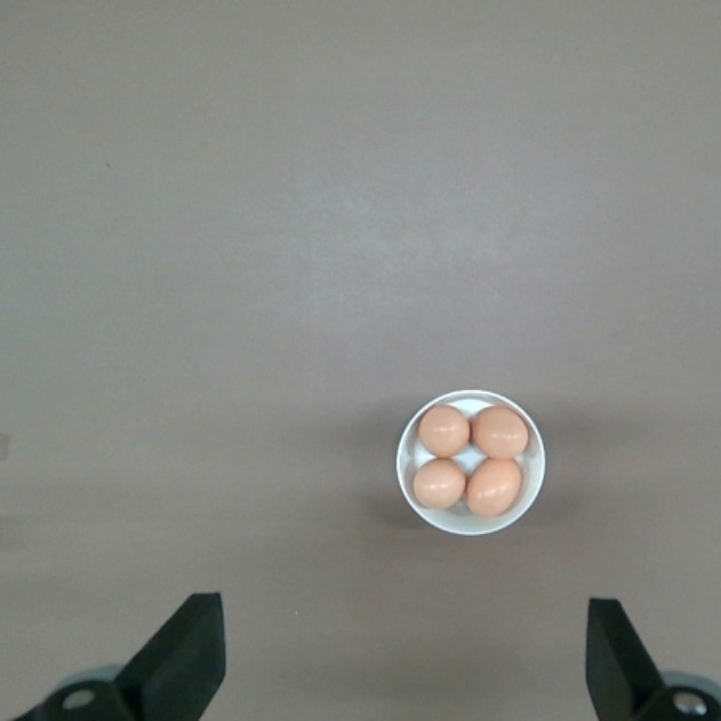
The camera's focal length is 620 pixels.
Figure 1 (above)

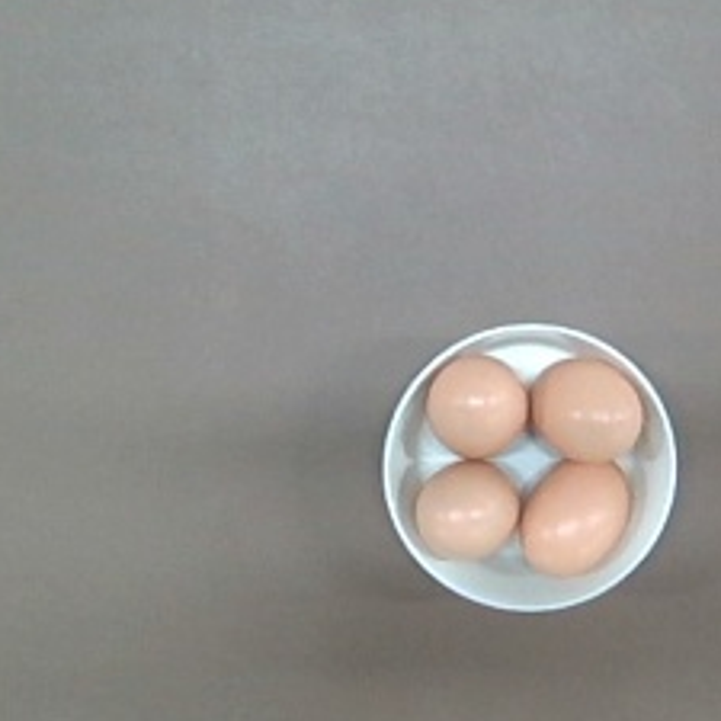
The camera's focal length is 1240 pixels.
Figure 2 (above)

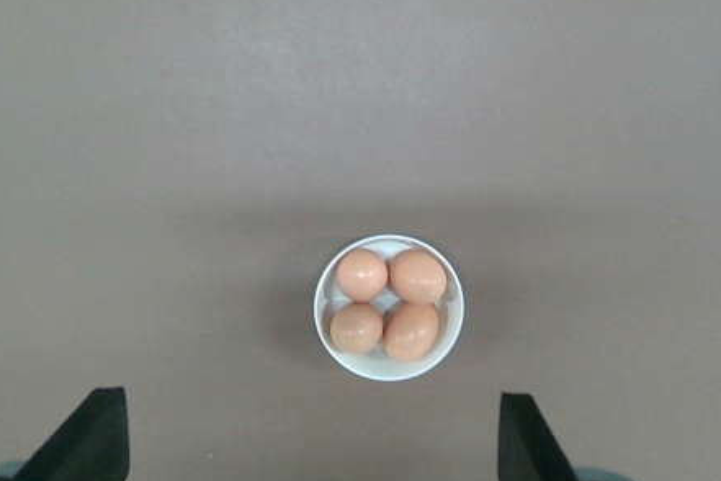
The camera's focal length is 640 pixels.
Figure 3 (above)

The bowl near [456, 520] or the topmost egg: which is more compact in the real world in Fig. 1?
topmost egg

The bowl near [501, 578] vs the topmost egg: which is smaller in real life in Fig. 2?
topmost egg

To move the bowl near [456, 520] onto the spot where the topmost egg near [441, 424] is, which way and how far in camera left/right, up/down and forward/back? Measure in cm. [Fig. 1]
left by 1.2, up by 8.0 and back by 2.1

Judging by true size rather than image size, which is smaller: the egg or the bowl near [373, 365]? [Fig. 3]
egg

